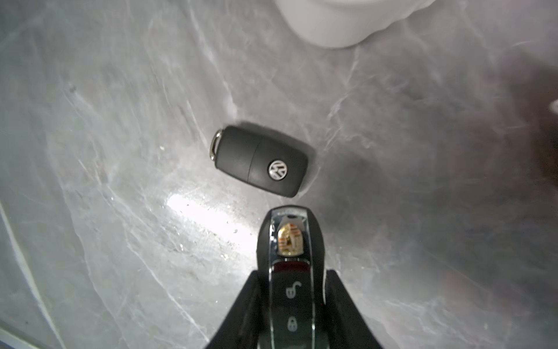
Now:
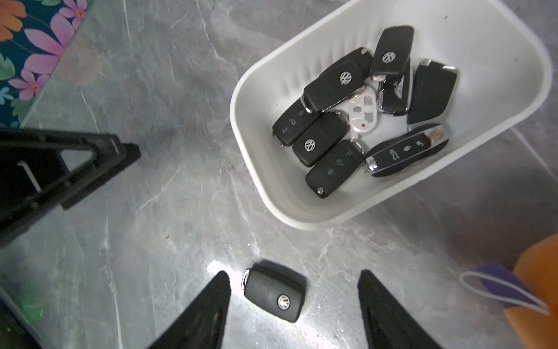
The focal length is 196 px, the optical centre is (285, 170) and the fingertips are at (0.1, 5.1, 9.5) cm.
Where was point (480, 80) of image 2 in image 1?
out of view
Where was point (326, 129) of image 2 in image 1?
out of view
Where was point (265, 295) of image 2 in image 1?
[249, 162]
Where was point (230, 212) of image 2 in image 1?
[184, 48]
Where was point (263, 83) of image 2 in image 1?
out of view
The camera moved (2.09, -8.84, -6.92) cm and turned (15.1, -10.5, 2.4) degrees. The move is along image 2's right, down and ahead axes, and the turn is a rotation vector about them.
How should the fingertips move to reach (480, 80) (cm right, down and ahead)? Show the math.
Match in image 1: out of view, so can't triangulate
Depth ~ 19.0 cm
Right of the camera ~ 18.9 cm
Down from the camera ~ -8.1 cm
From the fingertips = (right, down, depth) - fingertips = (18.9, -8.1, 19.0) - (0.1, 5.1, 9.5) = (18.8, -13.2, 9.5) cm
Would the fingertips close on that exact spot? no
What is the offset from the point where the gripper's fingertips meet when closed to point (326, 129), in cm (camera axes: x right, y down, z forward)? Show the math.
Match in image 1: out of view, so can't triangulate
Depth ~ 21.8 cm
Right of the camera ~ 4.5 cm
Down from the camera ~ -4.3 cm
From the fingertips = (right, down, depth) - fingertips = (4.5, -4.3, 21.8) - (0.1, 5.1, 9.5) = (4.4, -9.4, 12.3) cm
Would the fingertips close on that exact spot? no
